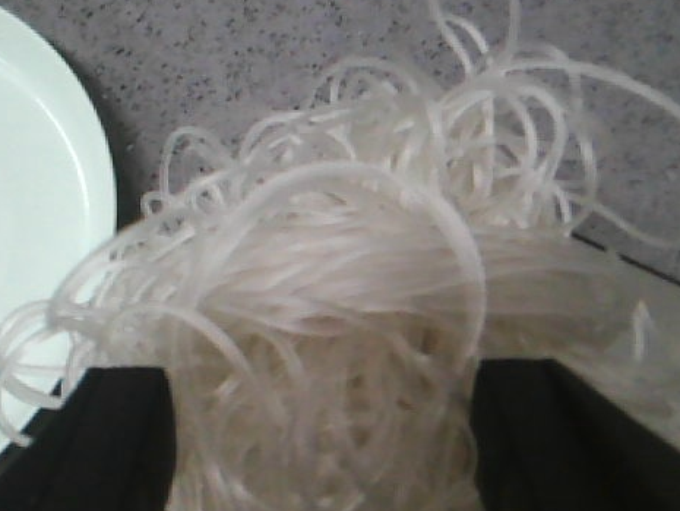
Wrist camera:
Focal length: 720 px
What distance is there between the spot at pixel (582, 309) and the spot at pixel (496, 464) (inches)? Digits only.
2.3
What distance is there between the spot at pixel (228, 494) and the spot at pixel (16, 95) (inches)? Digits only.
6.5
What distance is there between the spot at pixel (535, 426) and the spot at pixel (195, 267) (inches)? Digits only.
2.7
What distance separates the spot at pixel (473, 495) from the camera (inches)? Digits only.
4.7
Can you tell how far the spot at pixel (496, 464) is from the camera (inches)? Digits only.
4.0
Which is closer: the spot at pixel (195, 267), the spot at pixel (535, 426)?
spot at pixel (535, 426)
